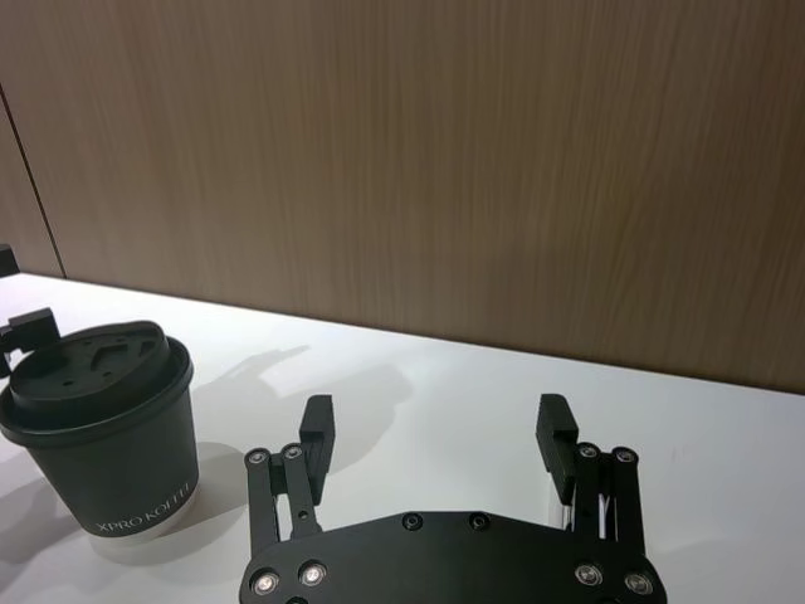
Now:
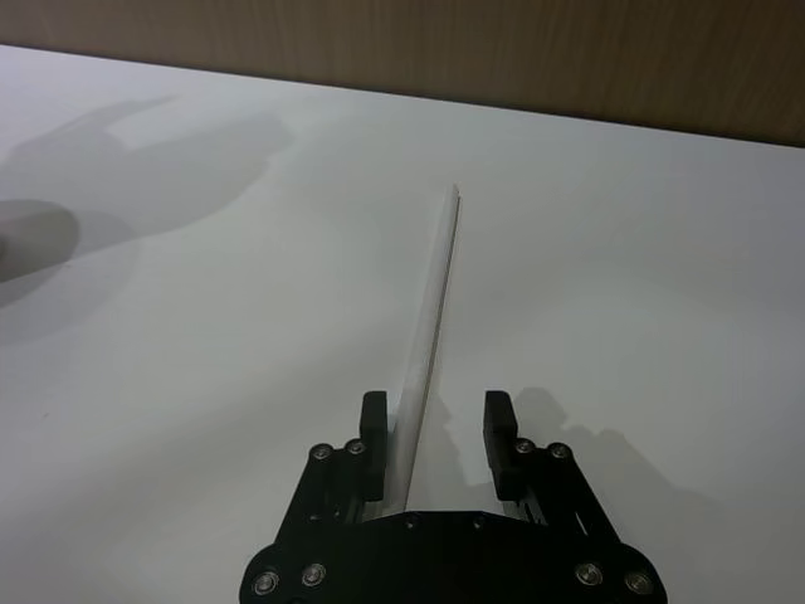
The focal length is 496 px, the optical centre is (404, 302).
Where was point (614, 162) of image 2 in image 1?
[684, 413]
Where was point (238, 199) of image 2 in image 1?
[378, 446]
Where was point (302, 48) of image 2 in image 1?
[412, 309]
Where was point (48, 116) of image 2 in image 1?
[215, 363]
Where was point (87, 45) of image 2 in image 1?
[237, 300]
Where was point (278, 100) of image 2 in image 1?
[393, 350]
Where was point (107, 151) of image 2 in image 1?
[265, 397]
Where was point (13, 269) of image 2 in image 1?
[209, 509]
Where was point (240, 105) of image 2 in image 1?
[364, 354]
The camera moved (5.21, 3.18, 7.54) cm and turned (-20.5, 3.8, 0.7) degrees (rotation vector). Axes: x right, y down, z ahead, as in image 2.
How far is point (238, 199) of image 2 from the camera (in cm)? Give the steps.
In image 1: (378, 446)
Lens distortion: small
Without the rotation = (378, 446) rotated by (20.5, -3.8, -0.7) degrees = (347, 265)
Shift in x = 347 − 238 = 109 px
Pixels from centre = 347 − 404 = -57 px
Depth = (focal length × move right − pixels from centre × move ahead) ÷ shift = (496 × 5.21 − (-57) × 7.54) ÷ 109 = (2584.16 − (-429.78)) ÷ 109 = 3013.94 ÷ 109 = 27.7 cm
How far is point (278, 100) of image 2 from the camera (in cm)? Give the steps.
In image 1: (393, 350)
Lens distortion: small
Without the rotation = (393, 350) rotated by (20.5, -3.8, -0.7) degrees = (358, 169)
Shift in x = 358 − 278 = 80 px
Pixels from centre = 358 − 404 = -46 px
Depth = (focal length × move right − pixels from centre × move ahead) ÷ shift = (496 × 5.21 − (-46) × 7.54) ÷ 80 = (2584.16 − (-346.84)) ÷ 80 = 2931 ÷ 80 = 36.6 cm
